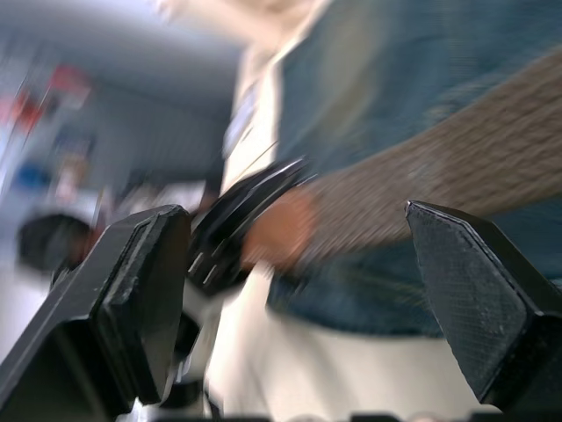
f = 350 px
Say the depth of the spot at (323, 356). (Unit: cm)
27.9

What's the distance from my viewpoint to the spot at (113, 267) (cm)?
6.3

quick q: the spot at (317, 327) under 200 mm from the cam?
no

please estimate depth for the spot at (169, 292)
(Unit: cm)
7.7

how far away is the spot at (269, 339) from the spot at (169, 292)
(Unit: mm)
329

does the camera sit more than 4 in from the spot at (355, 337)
yes

